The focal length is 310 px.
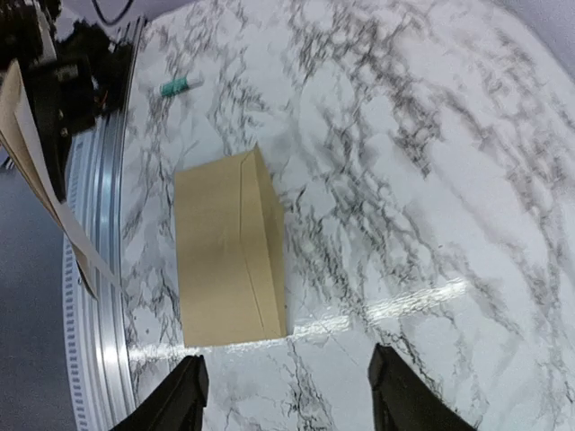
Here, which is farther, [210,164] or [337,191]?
[210,164]

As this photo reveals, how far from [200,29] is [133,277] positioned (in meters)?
0.453

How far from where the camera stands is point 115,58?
47.9cm

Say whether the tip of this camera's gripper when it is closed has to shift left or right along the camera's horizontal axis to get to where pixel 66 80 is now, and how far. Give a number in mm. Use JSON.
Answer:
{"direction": "left", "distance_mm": 165}

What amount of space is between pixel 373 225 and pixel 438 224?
0.069 meters

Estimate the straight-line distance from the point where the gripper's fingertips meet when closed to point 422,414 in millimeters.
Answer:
48

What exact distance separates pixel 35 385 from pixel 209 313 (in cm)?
36.3

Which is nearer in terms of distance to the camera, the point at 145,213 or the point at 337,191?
the point at 337,191

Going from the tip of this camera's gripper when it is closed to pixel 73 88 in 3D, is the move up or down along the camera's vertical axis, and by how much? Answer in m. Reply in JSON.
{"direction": "up", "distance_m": 0.153}

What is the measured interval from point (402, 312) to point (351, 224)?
10.3 cm

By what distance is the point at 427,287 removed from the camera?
0.890 ft

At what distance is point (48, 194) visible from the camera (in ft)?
0.488

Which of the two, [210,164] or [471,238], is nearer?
[471,238]

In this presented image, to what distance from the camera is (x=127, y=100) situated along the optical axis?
1.566 ft

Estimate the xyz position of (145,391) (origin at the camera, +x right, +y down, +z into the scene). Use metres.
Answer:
(-0.156, 0.206, 0.298)

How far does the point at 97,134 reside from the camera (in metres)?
0.470

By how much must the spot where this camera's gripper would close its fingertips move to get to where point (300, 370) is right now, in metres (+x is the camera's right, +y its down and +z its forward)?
(0.018, 0.099, 0.180)

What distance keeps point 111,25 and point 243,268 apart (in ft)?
2.303

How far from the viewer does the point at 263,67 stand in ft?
1.374

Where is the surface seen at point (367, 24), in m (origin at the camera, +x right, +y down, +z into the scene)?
(0.136, -0.293, 0.407)

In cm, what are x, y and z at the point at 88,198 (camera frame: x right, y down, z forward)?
(-29.9, -2.3, 42.1)

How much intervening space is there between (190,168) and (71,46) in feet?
1.027

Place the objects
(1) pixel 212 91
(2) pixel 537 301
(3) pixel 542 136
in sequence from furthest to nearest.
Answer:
(1) pixel 212 91
(3) pixel 542 136
(2) pixel 537 301

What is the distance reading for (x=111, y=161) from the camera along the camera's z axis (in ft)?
1.424

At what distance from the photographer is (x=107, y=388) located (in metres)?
0.311

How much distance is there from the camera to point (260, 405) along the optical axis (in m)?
0.269

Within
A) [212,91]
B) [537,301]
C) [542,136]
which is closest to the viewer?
[537,301]
